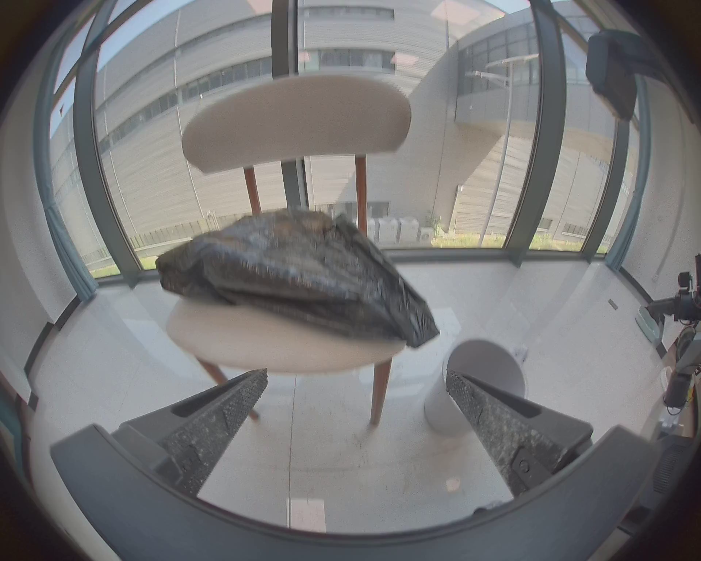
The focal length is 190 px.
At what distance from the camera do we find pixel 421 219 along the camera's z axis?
1058 millimetres

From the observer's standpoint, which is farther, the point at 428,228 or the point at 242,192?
the point at 428,228

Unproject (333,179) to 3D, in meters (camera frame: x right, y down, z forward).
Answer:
(-0.093, -0.507, 0.888)

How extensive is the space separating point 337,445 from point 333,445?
1.3 centimetres

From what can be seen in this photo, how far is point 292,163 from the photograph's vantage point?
0.69 m

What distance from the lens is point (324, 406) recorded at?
0.52 meters

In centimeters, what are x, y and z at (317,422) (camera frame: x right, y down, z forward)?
(-10.1, 43.0, 47.8)

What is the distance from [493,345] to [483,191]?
40.27 inches

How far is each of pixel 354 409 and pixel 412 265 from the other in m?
0.87

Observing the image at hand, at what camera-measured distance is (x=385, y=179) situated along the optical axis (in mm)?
912

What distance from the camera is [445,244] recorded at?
1169 mm

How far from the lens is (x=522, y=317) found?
755 mm

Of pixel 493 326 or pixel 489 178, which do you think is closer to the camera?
pixel 493 326

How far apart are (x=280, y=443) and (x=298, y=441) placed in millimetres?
56

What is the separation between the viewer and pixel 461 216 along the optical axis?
106.3cm

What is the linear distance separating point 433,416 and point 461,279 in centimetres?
82.2

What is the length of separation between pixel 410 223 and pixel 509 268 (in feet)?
2.69

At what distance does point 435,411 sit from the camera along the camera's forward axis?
0.42 m

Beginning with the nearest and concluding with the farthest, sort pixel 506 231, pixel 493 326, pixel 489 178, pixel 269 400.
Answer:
pixel 269 400 → pixel 493 326 → pixel 489 178 → pixel 506 231

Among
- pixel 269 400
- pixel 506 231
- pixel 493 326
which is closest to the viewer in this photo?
pixel 269 400

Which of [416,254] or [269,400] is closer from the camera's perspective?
[269,400]

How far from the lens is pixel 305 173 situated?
2.793 feet

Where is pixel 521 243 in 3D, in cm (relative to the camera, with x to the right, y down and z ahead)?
(120.9, -25.5, 104.6)
